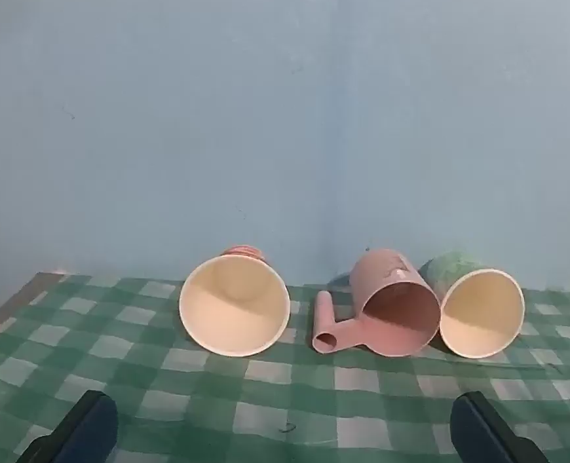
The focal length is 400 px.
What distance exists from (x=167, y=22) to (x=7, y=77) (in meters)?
0.215

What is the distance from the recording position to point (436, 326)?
33.0 centimetres

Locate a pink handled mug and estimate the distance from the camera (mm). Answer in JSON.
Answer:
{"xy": [388, 306], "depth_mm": 383}

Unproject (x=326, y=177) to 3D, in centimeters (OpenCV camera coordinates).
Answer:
(4.5, -5.9, 43.9)

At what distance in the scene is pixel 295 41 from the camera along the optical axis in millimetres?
393

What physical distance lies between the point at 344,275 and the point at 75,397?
325mm

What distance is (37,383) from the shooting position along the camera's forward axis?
0.839 feet

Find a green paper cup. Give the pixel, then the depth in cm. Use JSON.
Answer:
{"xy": [478, 312], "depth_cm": 38.5}

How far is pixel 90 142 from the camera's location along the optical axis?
417 mm

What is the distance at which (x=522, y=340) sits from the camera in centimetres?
37.0

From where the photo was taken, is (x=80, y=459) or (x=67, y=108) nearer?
(x=80, y=459)

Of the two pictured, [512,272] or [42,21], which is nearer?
[42,21]

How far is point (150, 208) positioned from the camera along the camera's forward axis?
0.442m

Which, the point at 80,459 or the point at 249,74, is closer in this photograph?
the point at 80,459

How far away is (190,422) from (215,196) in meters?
0.259

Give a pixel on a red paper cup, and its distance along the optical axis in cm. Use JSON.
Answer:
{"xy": [234, 305], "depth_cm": 39.8}

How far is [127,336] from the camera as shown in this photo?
0.333m

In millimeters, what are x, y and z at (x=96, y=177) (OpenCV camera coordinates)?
(-217, -67, 428)

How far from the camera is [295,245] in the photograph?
1.511 feet

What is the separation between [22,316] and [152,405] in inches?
7.87
